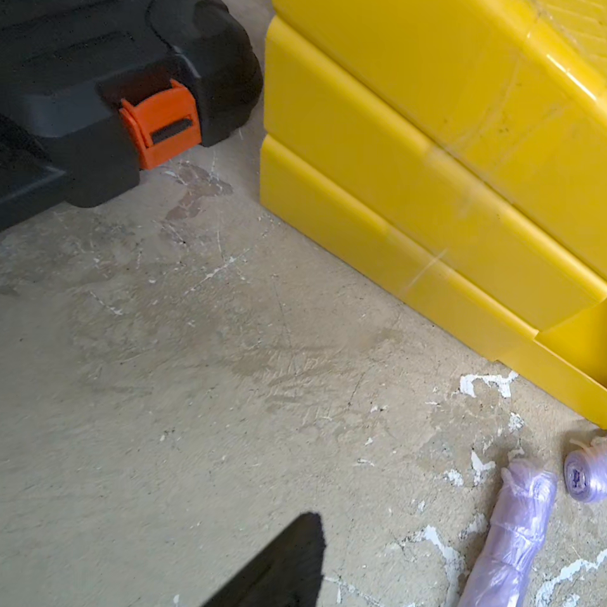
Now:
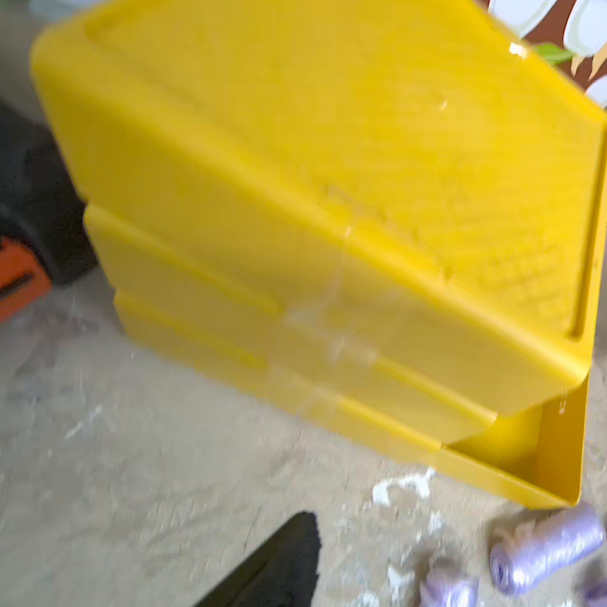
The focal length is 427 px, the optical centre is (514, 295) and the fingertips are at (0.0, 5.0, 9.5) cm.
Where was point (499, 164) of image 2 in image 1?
out of view
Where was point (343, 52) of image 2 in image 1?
out of view
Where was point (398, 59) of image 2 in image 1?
out of view
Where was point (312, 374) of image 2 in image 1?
[428, 242]
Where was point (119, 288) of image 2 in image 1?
[269, 133]
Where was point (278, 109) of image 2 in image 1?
out of view
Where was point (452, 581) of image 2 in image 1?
[535, 469]
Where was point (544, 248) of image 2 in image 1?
out of view
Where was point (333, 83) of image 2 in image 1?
out of view
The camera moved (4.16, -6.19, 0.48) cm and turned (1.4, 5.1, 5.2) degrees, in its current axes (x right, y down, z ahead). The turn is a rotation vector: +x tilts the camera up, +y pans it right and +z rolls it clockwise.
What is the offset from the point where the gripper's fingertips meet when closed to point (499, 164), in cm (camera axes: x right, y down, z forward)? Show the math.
Match in image 1: out of view, so can't triangulate
Depth by eye ≈ 20.7 cm
Right of the camera ≈ -0.8 cm
Down from the camera ≈ -6.0 cm
Offset = (right, down, depth) - fingertips = (-0.8, -6.0, 20.7) - (0.0, 5.0, 9.5) = (-0.8, -11.0, 11.2) cm
If I closed now, would that point be between the fingertips? no
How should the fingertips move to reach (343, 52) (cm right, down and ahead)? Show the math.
Match in image 1: out of view, so can't triangulate
Depth by eye ≈ 18.0 cm
Right of the camera ≈ -7.2 cm
Down from the camera ≈ -9.6 cm
Offset = (right, down, depth) - fingertips = (-7.2, -9.6, 18.0) - (0.0, 5.0, 9.5) = (-7.2, -14.6, 8.5) cm
If I closed now, would that point be between the fingertips? no
